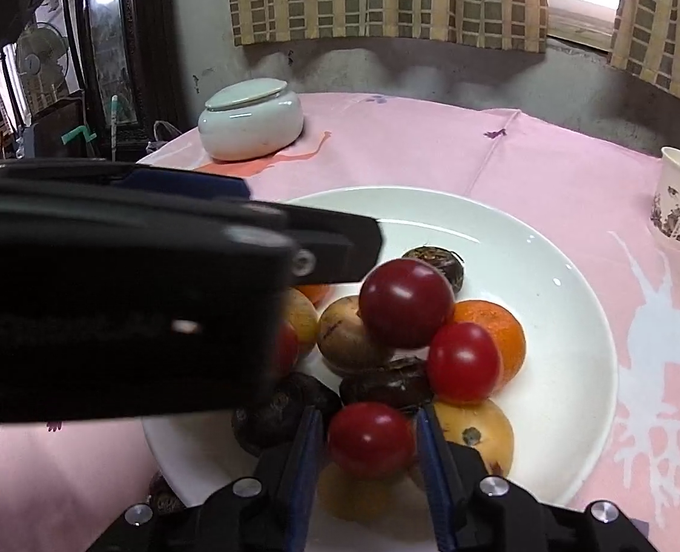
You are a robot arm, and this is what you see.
**Question:** Which has the larger distance to the camera, the surface at <324, 95> or the surface at <674, 170>?
**Answer:** The surface at <324, 95>, by depth.

**Question:** Which has the larger distance to the camera, the surface at <418, 141> or the surface at <573, 69>?
**Answer:** The surface at <573, 69>, by depth.

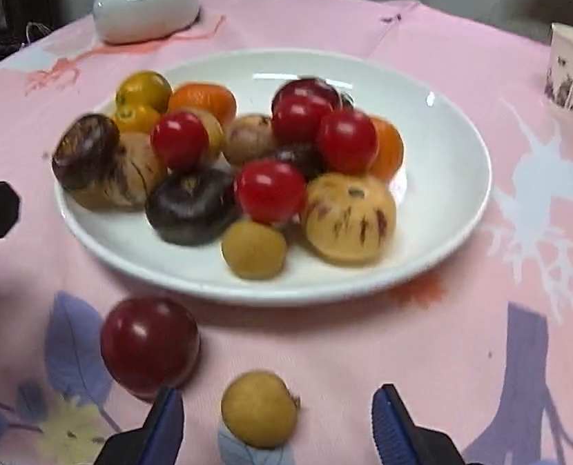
**Question:** Which has the larger distance to the camera, the surface at <558, 434> or the surface at <30, 140>?
**Answer:** The surface at <30, 140>, by depth.

**Question:** Which has the larger distance to the camera, the surface at <44, 343> or the surface at <25, 211>?
**Answer:** The surface at <25, 211>, by depth.

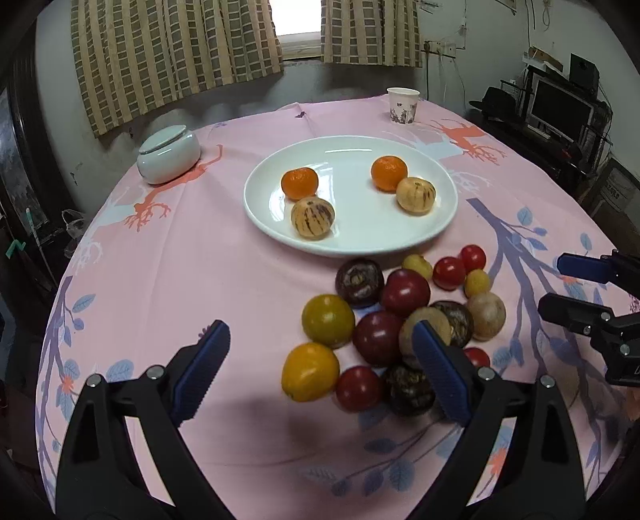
**Question:** Which has the larger distance to the camera, the surface at <212, 215> or the surface at <148, 197>?
**Answer:** The surface at <148, 197>, by depth.

**Question:** Which has the larger distance to the camera, the surface at <447, 213> or the surface at <340, 306>?
**Answer:** The surface at <447, 213>, by depth.

